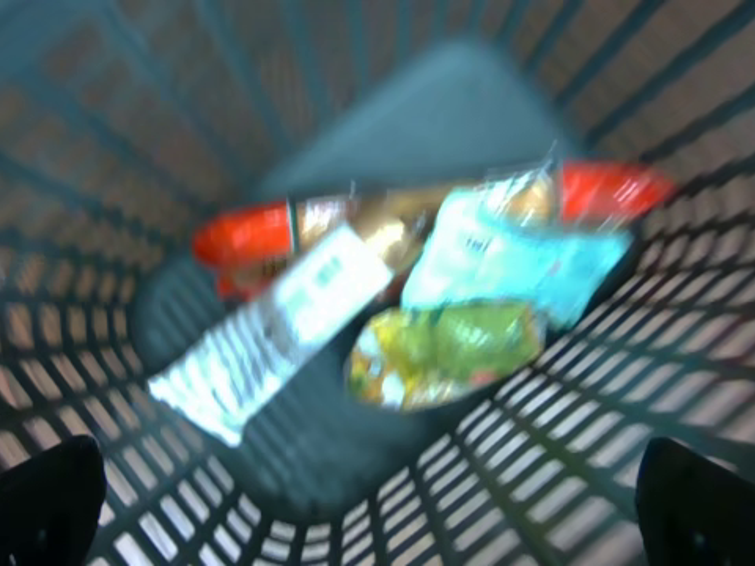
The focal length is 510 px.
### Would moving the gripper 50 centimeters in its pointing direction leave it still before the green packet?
no

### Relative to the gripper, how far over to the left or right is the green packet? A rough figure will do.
right: 4 centimeters

